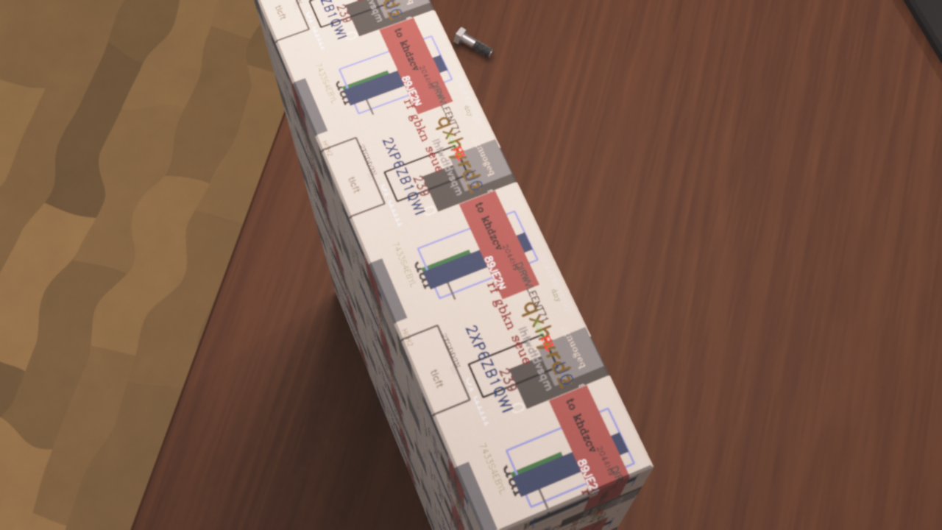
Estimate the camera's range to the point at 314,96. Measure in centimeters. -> 39.6 centimeters
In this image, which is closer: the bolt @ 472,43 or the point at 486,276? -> the point at 486,276
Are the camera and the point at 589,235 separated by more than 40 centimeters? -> yep
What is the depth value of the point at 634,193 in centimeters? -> 70.8 centimeters
